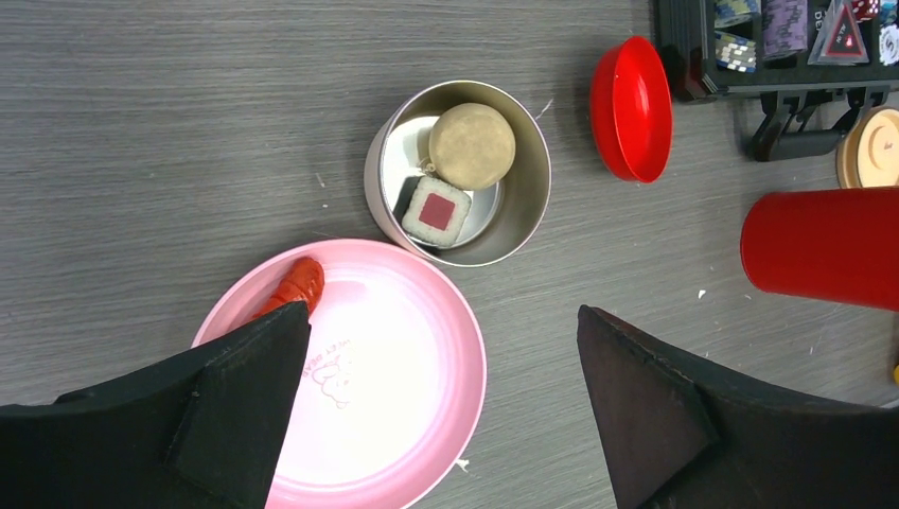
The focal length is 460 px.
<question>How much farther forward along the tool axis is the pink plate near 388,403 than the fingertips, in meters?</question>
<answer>0.052m</answer>
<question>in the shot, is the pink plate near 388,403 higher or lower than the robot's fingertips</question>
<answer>lower</answer>
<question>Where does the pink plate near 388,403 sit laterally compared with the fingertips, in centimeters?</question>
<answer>4.2cm to the left</answer>
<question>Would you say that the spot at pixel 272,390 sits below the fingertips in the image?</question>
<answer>yes</answer>
